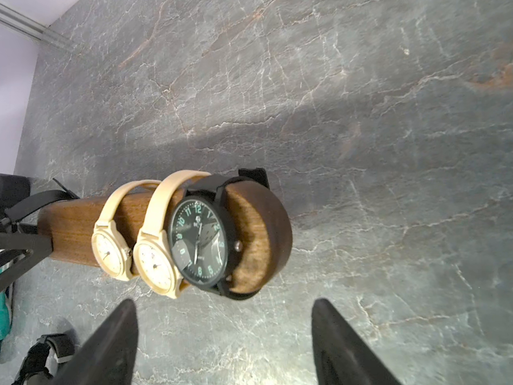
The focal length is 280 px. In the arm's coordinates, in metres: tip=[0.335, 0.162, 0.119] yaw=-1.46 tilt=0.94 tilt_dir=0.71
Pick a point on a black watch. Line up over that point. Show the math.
Black watch: pixel (202, 230)
Spot straight below the gripper: (326, 283)
Gap right in the image ≈ -0.024 m
Gap up in the image ≈ 0.028 m
Image right, in the arm's axes = (cos(yaw), sin(yaw)) = (cos(-1.46), sin(-1.46)) = (0.111, -0.994)
Image up, in the arm's axes = (-sin(yaw), cos(yaw)) = (0.994, 0.111)
Move = gap right × image right + gap up × image up = -0.024 × (0.111, -0.994) + 0.028 × (0.994, 0.111) = (0.025, 0.027) m
Goal = tip + move = (0.335, 0.162) + (0.025, 0.027) = (0.360, 0.189) m
Distance to move = √(0.025² + 0.027²) = 0.037 m
Already lined up (within 0.02 m)? 0.037 ≥ 0.02, so no
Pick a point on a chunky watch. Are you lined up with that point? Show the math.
Chunky watch: pixel (109, 246)
Spot straight below the gripper: (326, 283)
Gap right in the image ≈ -0.103 m
Gap up in the image ≈ 0.021 m
Image right, in the arm's axes = (cos(yaw), sin(yaw)) = (cos(-1.46), sin(-1.46)) = (0.111, -0.994)
Image up, in the arm's axes = (-sin(yaw), cos(yaw)) = (0.994, 0.111)
Move = gap right × image right + gap up × image up = -0.103 × (0.111, -0.994) + 0.021 × (0.994, 0.111) = (0.009, 0.105) m
Goal = tip + move = (0.335, 0.162) + (0.009, 0.105) = (0.344, 0.267) m
Distance to move = √(0.009² + 0.105²) = 0.105 m
Lined up (within 0.02 m)? 0.105 ≥ 0.02, so no
